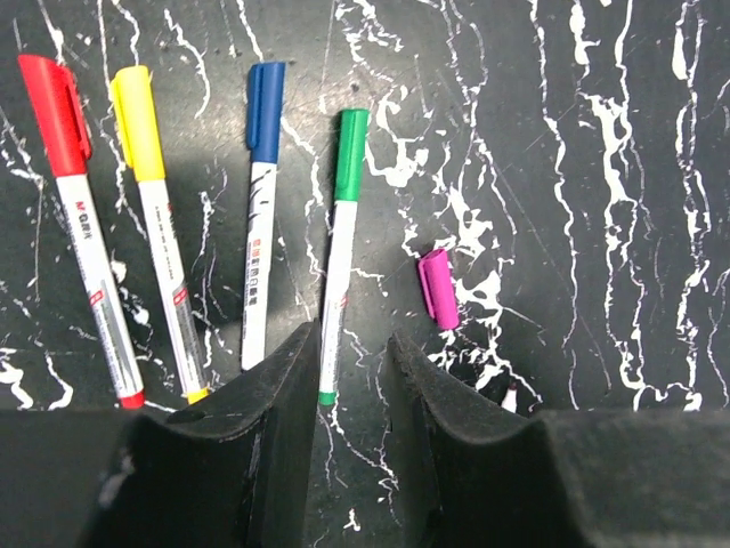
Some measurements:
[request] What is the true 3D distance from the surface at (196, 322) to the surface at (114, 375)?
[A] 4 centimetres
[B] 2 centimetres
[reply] A
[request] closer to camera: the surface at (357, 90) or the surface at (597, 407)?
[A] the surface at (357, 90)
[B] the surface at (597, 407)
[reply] A
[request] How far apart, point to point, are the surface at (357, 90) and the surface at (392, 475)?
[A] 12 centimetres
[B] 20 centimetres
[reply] B
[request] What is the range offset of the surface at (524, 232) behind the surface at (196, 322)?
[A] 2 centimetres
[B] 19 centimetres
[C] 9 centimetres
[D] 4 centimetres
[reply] D
